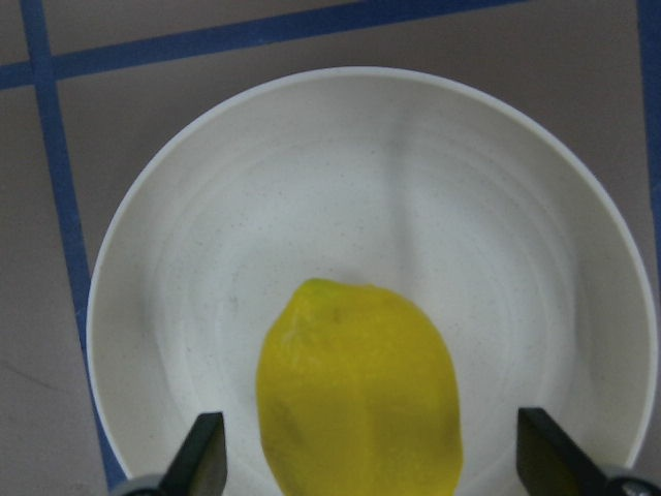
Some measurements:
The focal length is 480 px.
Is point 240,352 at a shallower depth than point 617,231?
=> No
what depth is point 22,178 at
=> 206 mm
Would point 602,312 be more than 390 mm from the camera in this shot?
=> No
